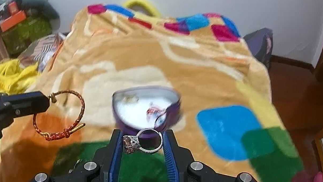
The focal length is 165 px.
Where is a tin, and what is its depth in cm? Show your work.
Pixel: (146, 109)
Edges: (113, 112), (180, 106)
Apparent size = √((180 - 113)² + (112 - 106)²) = 67 px
Real size ≈ 9.2 cm
Depth = focal length × real size / apparent size = 165 × 9.2 / 67 = 22.7 cm
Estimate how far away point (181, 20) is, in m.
0.70
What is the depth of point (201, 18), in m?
0.64
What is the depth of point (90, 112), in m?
0.26
